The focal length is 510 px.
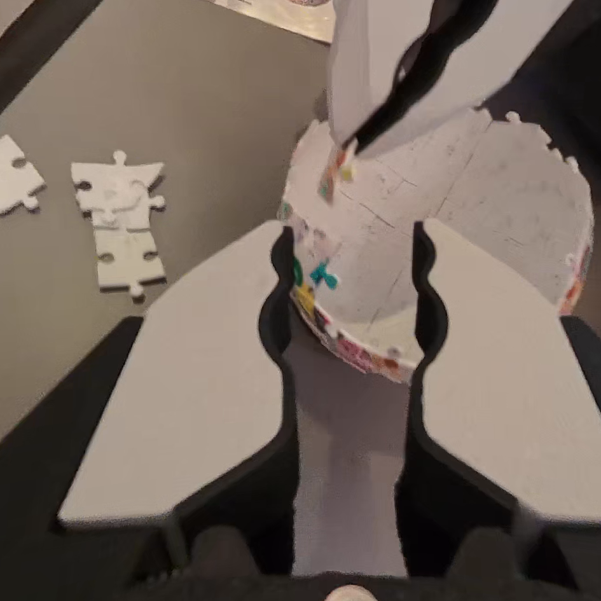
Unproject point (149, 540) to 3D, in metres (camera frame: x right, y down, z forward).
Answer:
(-0.017, 0.028, 0.065)

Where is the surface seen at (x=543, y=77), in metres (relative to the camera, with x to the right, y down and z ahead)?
(0.181, -0.165, 0.348)

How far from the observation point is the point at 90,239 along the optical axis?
24.8cm

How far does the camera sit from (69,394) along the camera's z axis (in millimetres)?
84

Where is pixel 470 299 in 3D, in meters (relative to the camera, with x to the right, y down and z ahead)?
(0.033, 0.000, 0.094)

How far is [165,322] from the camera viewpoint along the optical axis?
0.096 metres

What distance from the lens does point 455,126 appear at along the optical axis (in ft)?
0.728

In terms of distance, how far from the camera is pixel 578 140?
0.350 metres

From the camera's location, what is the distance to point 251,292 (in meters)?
0.101

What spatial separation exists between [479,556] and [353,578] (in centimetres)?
1.5

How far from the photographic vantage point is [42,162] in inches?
9.91

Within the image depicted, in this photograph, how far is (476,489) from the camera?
0.065 metres

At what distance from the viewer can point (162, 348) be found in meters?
0.090
